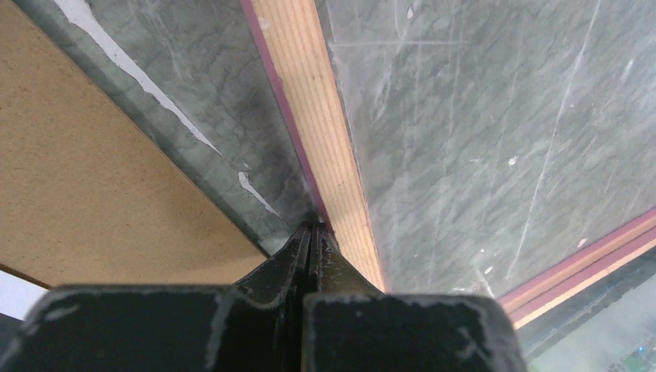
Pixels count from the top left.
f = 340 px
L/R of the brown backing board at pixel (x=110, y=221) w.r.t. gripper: left
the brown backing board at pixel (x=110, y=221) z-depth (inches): 4.3
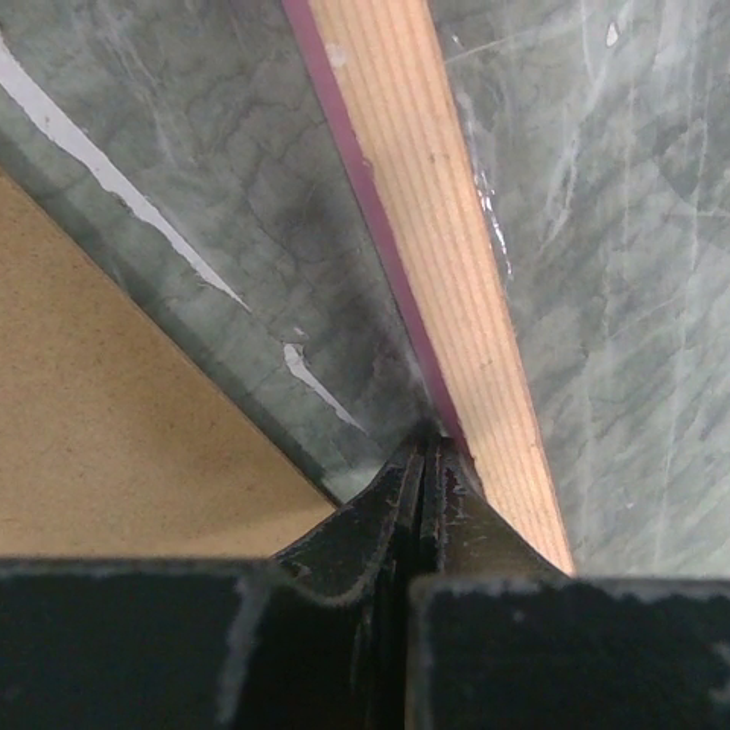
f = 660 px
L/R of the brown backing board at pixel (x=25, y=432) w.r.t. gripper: left
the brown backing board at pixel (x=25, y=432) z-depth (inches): 4.3
